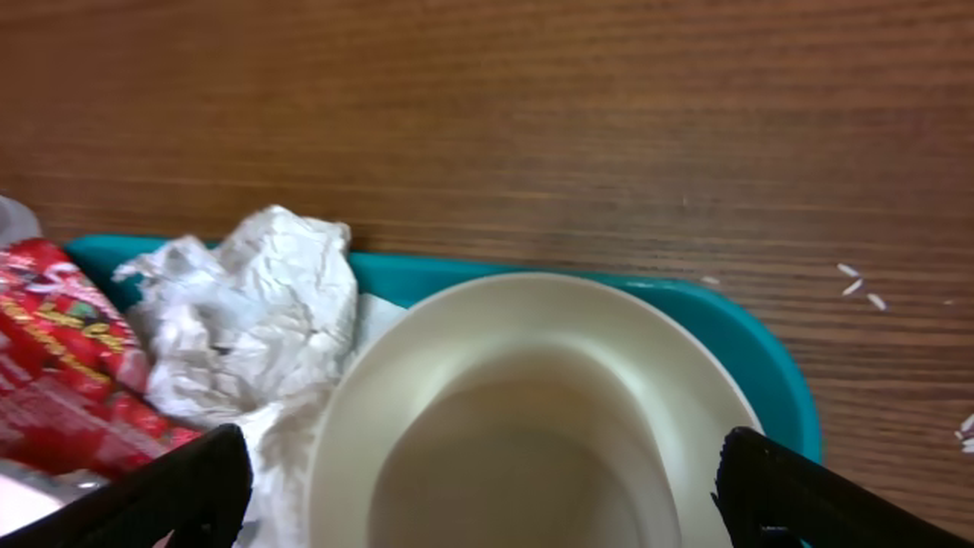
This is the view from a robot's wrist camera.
The crumpled white paper napkin at (261,318) lies roughly four inches from the fingertips.
To line up with the small red-and-white wrapper at (63,379), the gripper must shift left.
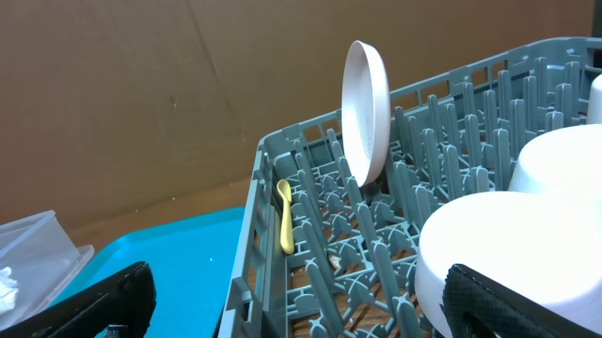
The yellow spoon at (285,218) lies roughly twelve inches from the fingertips.
